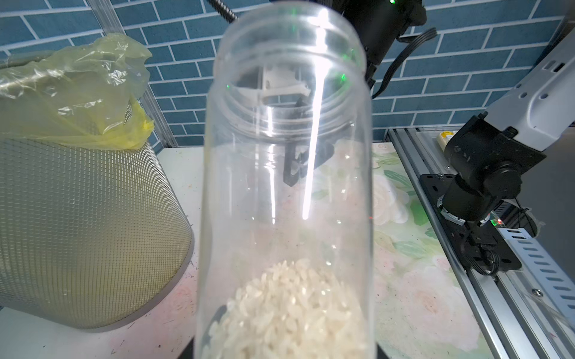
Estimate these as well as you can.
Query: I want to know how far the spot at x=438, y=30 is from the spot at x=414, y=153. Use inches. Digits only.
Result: 9.9
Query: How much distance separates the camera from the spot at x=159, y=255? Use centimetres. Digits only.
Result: 27.7
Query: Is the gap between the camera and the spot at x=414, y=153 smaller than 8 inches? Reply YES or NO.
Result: NO
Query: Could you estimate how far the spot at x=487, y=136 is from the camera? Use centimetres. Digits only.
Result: 26.6
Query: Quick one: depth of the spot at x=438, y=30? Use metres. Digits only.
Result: 0.444
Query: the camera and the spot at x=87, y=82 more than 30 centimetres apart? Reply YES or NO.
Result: NO
